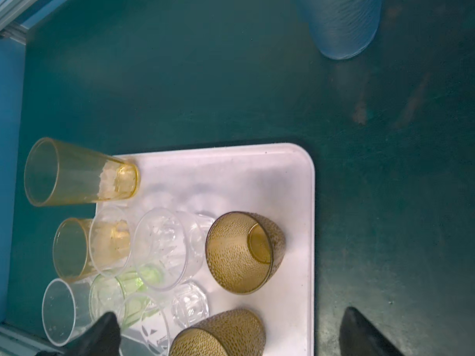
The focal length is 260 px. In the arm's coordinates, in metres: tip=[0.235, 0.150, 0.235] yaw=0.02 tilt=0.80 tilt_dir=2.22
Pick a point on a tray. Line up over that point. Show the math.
Tray: pixel (251, 178)
Going straight down, the gripper lands at: (327, 251)
Error right in the picture: about -0.088 m
Error up in the picture: about 0.083 m
Picture right, in the arm's axes = (cos(yaw), sin(yaw)) = (cos(0.02), sin(0.02)) = (1.000, 0.020)
Picture up, in the arm's axes = (-sin(yaw), cos(yaw)) = (-0.020, 1.000)
Move = error right * picture right + error up * picture up = -0.088 * (1.000, 0.020) + 0.083 * (-0.020, 1.000) = (-0.090, 0.081) m
New position = tip + move = (0.235, 0.150) + (-0.090, 0.081) = (0.145, 0.231) m
Length of the move = sqrt((-0.090)^2 + 0.081^2) = 0.121 m
Lined up before moving (within 0.02 m)? 0.121 >= 0.02, so no
